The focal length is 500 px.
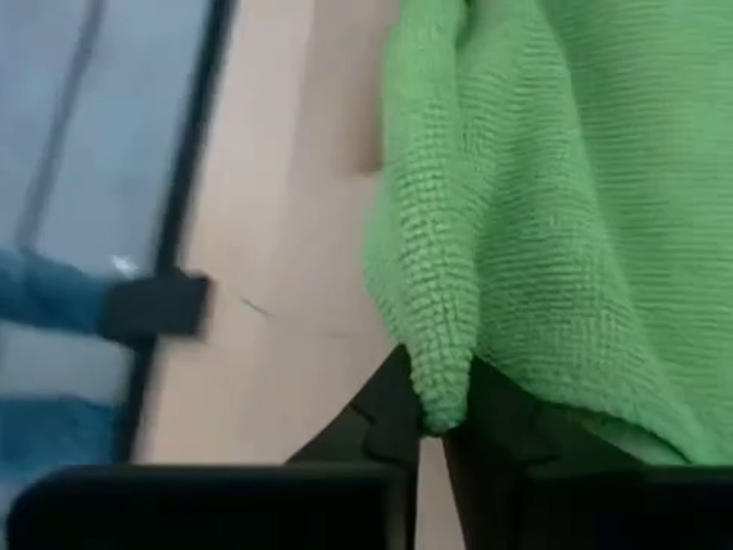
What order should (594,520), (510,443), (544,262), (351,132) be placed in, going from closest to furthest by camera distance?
1. (594,520)
2. (510,443)
3. (544,262)
4. (351,132)

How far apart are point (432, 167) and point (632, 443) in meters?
0.072

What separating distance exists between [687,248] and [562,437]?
3.24 inches

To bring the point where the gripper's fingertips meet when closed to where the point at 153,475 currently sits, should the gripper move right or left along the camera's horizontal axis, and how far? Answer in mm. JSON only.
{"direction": "left", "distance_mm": 28}

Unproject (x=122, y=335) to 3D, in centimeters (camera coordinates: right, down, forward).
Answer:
(-9.6, 2.4, 19.7)

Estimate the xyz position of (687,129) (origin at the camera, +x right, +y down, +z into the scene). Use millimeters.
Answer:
(83, -38, 125)

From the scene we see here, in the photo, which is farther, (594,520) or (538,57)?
(538,57)

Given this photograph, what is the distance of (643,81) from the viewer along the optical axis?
0.430 feet

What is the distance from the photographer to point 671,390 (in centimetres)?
10.7

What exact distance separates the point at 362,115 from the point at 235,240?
0.222 ft

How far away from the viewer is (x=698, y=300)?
116mm

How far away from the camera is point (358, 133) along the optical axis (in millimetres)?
180

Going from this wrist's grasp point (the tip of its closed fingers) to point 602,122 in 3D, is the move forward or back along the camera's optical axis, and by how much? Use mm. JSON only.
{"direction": "forward", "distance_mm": 25}

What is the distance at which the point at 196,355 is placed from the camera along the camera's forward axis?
18.7 centimetres

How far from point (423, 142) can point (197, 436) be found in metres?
0.133

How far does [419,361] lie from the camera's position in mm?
88

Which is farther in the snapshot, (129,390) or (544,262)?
(129,390)

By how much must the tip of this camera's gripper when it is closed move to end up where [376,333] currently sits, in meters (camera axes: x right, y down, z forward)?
(-0.010, -0.001, 0.048)

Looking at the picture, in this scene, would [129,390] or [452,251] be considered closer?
[452,251]

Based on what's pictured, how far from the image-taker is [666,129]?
127 mm

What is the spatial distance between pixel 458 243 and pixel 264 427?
10.3 cm

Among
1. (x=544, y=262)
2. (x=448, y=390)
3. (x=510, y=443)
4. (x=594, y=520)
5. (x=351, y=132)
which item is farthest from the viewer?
(x=351, y=132)

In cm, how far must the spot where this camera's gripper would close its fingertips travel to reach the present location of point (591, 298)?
4.0

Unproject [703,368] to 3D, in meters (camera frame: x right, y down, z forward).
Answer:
(0.078, 0.022, 0.112)

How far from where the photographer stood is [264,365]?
172mm

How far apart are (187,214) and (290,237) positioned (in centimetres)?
5.6

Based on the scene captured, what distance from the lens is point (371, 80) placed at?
0.183 m
